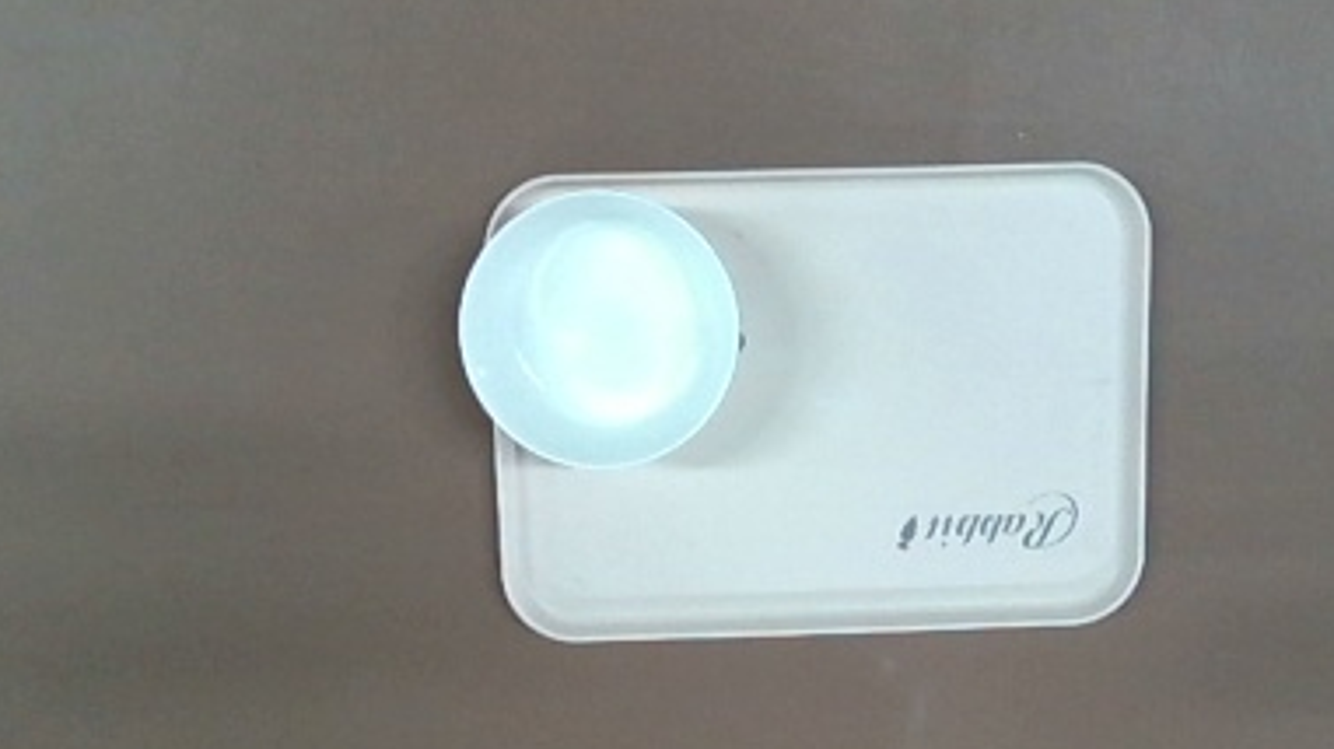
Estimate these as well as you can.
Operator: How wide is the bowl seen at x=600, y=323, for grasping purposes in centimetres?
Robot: roughly 12.0 centimeters
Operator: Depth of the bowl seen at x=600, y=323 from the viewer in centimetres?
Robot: roughly 61.3 centimeters
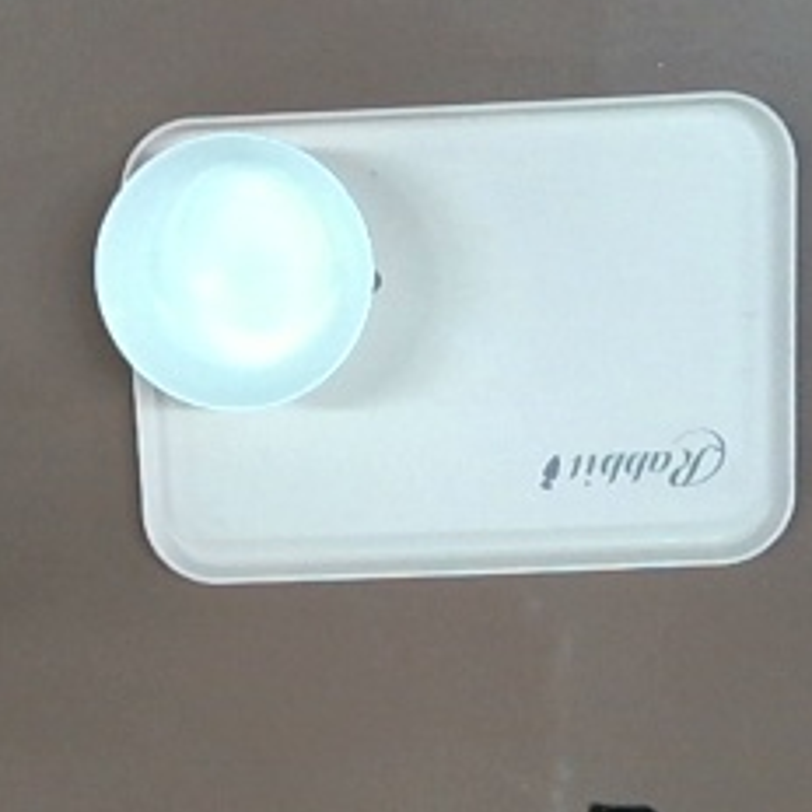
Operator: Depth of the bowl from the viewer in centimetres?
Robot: roughly 61.2 centimeters
